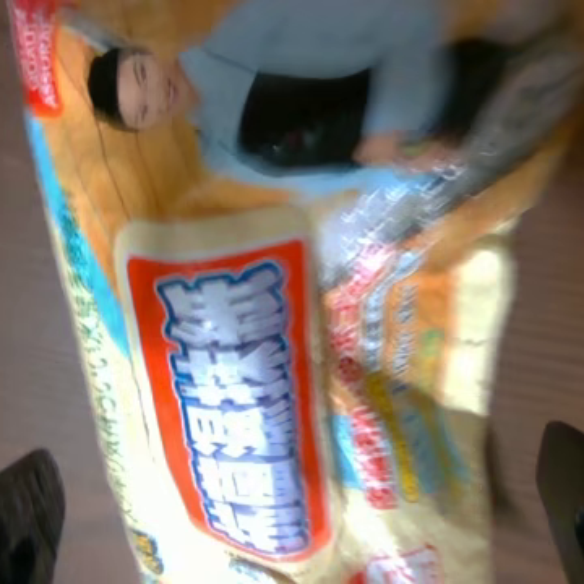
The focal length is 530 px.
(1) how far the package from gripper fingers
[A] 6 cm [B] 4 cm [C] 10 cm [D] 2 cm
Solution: [B] 4 cm
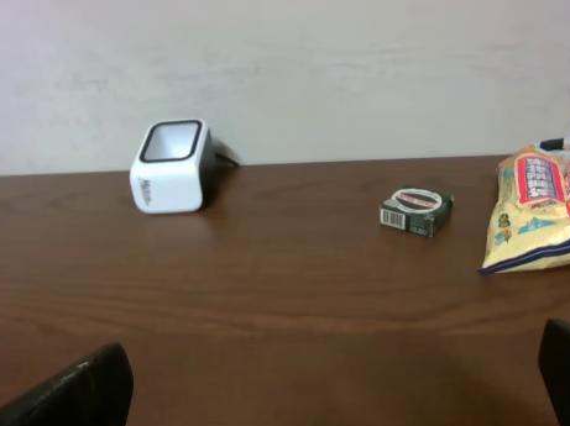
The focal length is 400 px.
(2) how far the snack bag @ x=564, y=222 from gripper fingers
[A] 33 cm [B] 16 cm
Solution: [A] 33 cm
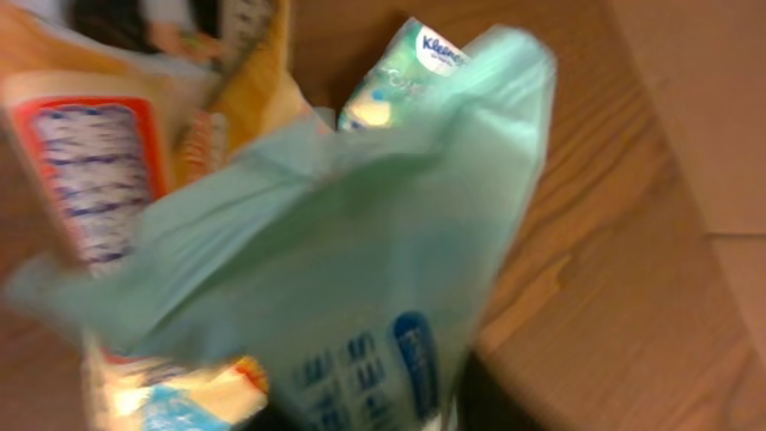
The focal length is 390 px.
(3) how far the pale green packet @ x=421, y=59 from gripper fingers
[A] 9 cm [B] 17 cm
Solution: [B] 17 cm
